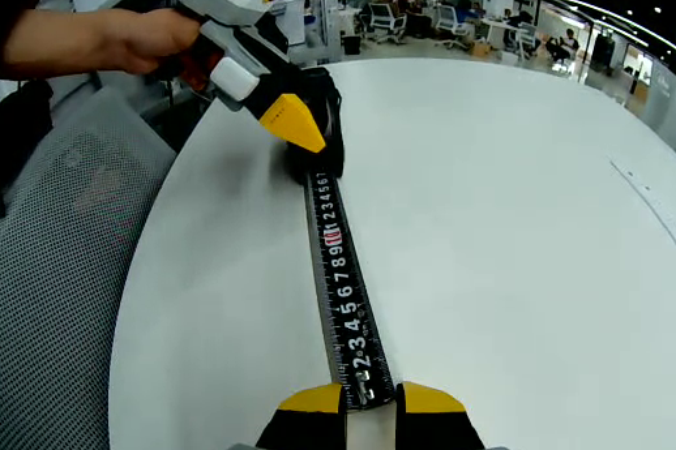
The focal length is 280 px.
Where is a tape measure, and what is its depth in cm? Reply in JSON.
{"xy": [350, 331], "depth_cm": 12.8}
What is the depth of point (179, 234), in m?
0.20
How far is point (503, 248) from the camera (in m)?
0.18
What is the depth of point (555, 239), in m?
0.19
